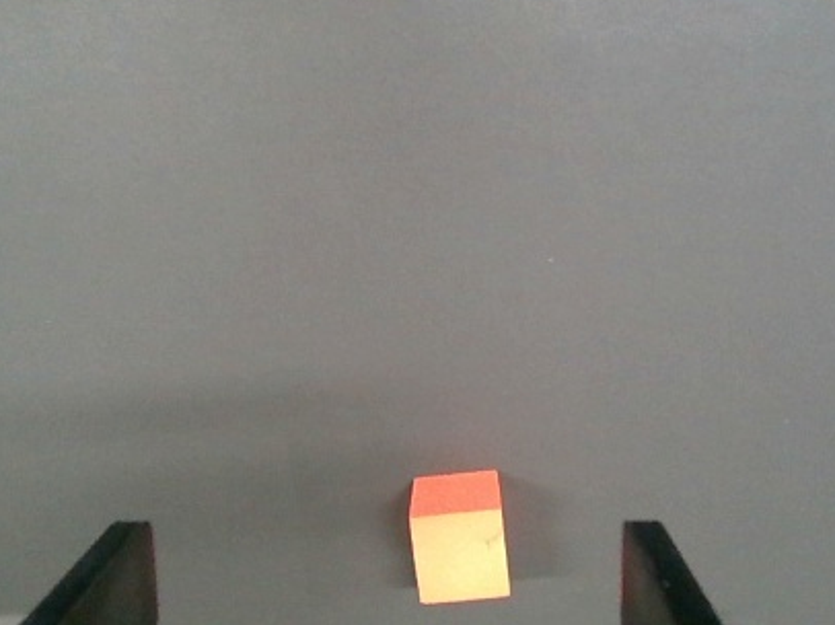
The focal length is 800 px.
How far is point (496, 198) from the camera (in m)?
0.539
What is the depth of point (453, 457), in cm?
57.3
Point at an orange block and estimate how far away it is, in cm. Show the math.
Pixel: (457, 541)
Edges: (451, 476), (464, 598)
Apparent size = √((464 − 451)² + (598 − 476)²) = 123 px
Physical size ≈ 8.1 cm
Distance from the camera = focal length × physical size ÷ apparent size = 800 × 8.1 ÷ 123 = 52.7 cm
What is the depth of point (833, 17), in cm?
51.0
